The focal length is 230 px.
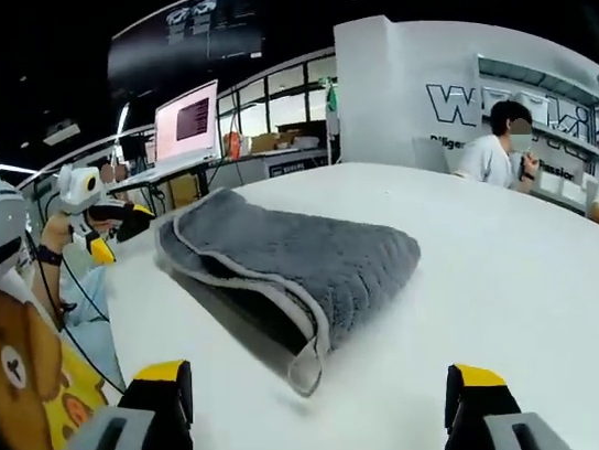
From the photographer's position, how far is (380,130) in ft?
7.911

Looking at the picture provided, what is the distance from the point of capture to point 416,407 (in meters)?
0.098

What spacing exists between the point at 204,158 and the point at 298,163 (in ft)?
6.466

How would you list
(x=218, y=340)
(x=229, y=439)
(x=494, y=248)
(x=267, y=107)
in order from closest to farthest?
(x=229, y=439)
(x=218, y=340)
(x=494, y=248)
(x=267, y=107)

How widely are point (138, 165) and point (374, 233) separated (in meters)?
3.574

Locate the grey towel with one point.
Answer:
(285,256)

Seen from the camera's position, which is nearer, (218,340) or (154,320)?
(218,340)

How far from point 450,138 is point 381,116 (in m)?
0.822

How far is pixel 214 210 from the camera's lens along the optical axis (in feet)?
1.249

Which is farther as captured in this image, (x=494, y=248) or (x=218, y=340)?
(x=494, y=248)

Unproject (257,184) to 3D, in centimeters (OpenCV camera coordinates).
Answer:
(-14.9, -14.2, 79.9)

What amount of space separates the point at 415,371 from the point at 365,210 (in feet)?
1.167

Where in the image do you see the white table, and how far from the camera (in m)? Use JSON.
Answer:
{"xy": [494, 292], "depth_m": 0.180}

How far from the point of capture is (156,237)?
1.021 ft

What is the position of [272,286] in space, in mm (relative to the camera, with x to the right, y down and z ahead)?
(-17, 38, 143)

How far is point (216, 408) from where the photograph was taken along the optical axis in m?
0.113

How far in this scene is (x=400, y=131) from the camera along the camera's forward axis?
2301 millimetres

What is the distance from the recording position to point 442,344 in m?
0.140

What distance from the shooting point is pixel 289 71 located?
12.027 feet
